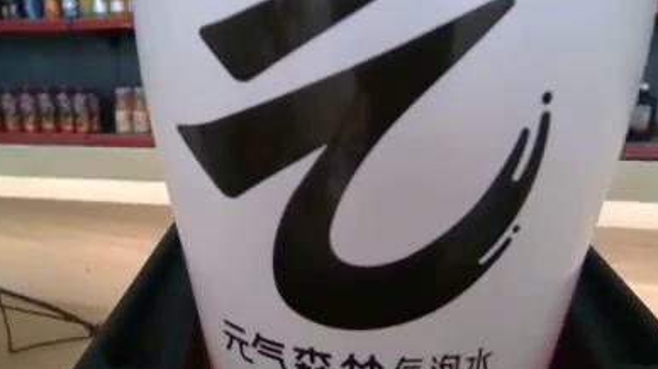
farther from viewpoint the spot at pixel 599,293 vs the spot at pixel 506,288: The spot at pixel 599,293
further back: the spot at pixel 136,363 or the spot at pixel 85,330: The spot at pixel 85,330
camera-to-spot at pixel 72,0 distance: 173.4 cm
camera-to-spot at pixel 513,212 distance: 6.4 cm
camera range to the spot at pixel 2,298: 58.4 cm
